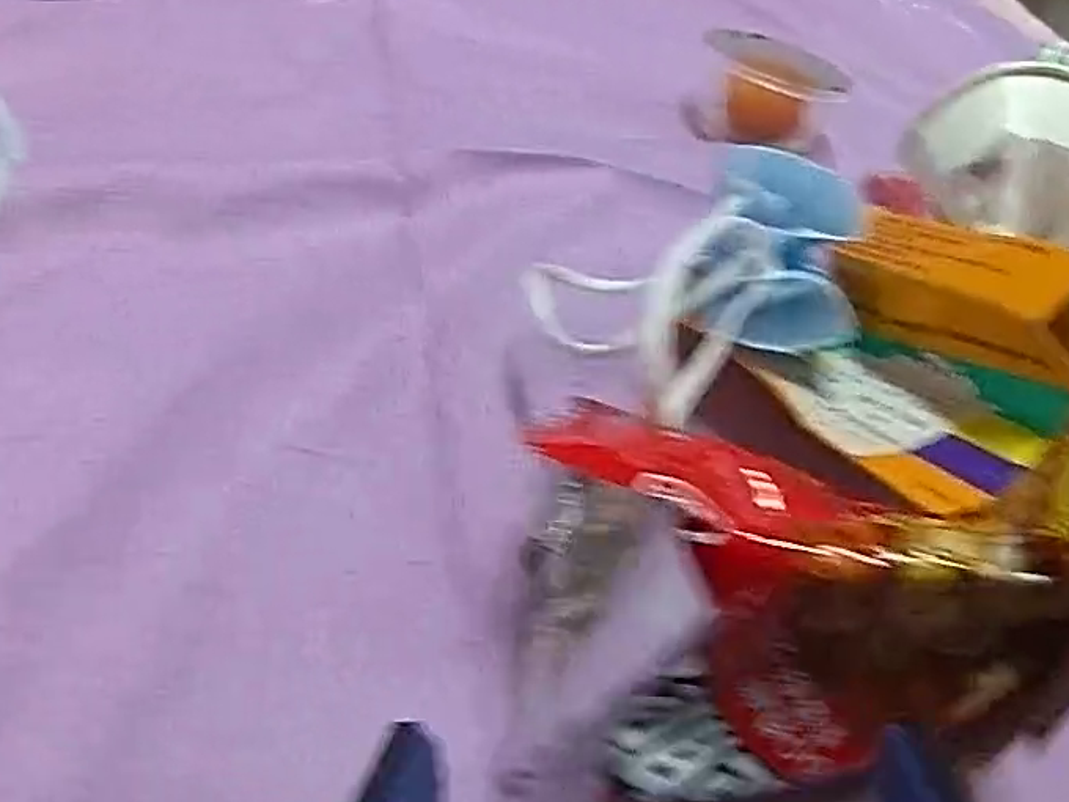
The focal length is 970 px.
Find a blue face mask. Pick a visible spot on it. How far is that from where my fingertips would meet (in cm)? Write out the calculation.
Where the fingertips would meet: pixel (661, 747), depth: about 13.1 cm
Blue face mask: pixel (750, 272), depth: about 18.0 cm
Ahead = object depth - fingertip depth = 18.0 - 13.1 = 4.9 cm
Right of the fingertips: about 1.7 cm
Down from the fingertips: about -7.7 cm
Straight-line distance = sqrt(ahead^2 + right^2 + down^2) = sqrt(4.9^2 + 1.7^2 + (-7.7)^2) = 9.3 cm
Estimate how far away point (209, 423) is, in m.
0.17
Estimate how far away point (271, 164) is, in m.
0.23
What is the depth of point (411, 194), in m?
0.24
